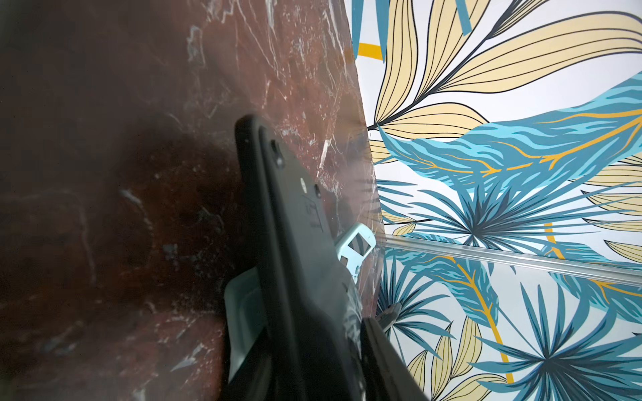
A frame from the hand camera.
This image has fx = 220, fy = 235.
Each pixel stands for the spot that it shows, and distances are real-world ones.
point-to-point distance point 162,129–point 492,354	906mm
point-to-point distance point 546,283–point 116,296	1004mm
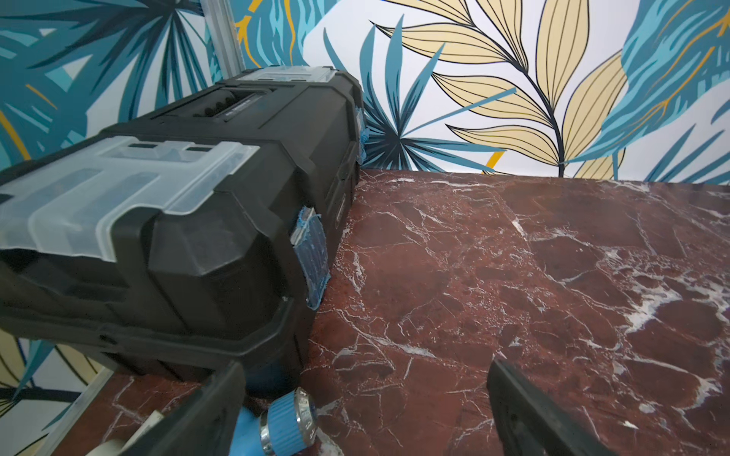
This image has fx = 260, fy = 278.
point-to-point distance point 291,248–point 552,426	146mm
point-to-point distance point 284,371–point 84,438	177mm
